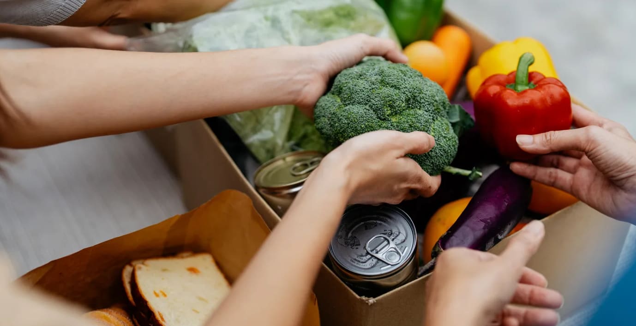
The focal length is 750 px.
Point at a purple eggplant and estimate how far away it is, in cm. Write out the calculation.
Position in the image: (489, 213)
Edges: (433, 256), (527, 179)
Span in the image = √((527 − 433)² + (256 − 179)²) = 122 px
Actual span ≈ 10.4 cm
Depth = focal length × actual span ÷ span in the image = 750 × 10.4 ÷ 122 = 63.9 cm
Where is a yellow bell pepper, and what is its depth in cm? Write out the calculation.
Position in the image: (509, 61)
Edges: (466, 75), (547, 51)
Span in the image = √((547 − 466)² + (75 − 51)²) = 84 px
Actual span ≈ 8.7 cm
Depth = focal length × actual span ÷ span in the image = 750 × 8.7 ÷ 84 = 77.7 cm
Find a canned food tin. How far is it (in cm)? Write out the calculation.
Position in the image: (375, 249)
Edges: (367, 295), (382, 205)
Span in the image = √((382 − 367)² + (295 − 205)²) = 91 px
Actual span ≈ 7.4 cm
Depth = focal length × actual span ÷ span in the image = 750 × 7.4 ÷ 91 = 61.0 cm
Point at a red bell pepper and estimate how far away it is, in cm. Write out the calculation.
Position in the image: (519, 108)
Edges: (479, 129), (564, 85)
Span in the image = √((564 − 479)² + (129 − 85)²) = 96 px
Actual span ≈ 8.6 cm
Depth = focal length × actual span ÷ span in the image = 750 × 8.6 ÷ 96 = 67.2 cm
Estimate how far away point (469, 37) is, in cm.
86.5
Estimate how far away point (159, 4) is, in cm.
74.9
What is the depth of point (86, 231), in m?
0.856
